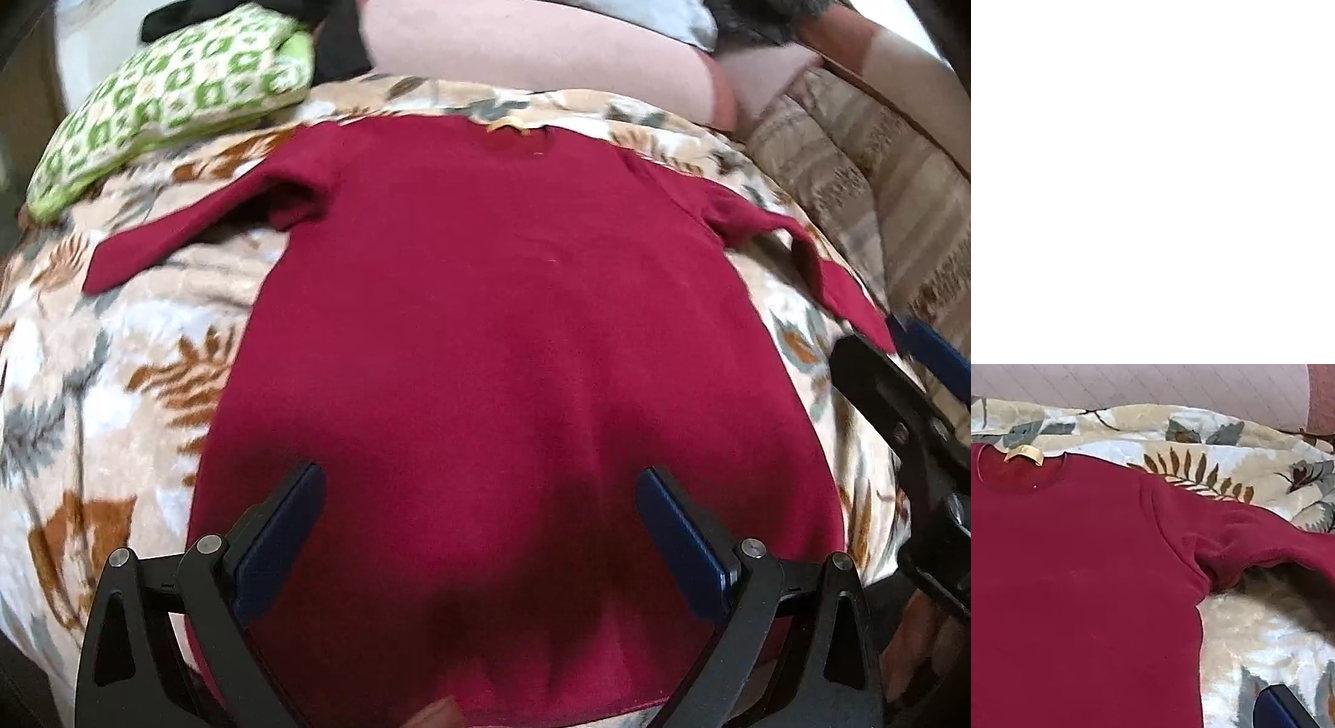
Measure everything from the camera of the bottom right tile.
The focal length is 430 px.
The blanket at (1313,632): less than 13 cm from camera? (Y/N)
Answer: N
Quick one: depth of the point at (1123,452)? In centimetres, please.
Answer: approximately 50.4 cm
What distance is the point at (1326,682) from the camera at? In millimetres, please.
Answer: approximately 275 mm
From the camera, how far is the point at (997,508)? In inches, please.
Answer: approximately 14.9 in
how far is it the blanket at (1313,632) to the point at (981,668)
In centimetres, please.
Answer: approximately 24.2 cm
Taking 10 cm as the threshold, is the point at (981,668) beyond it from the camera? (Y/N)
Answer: Y
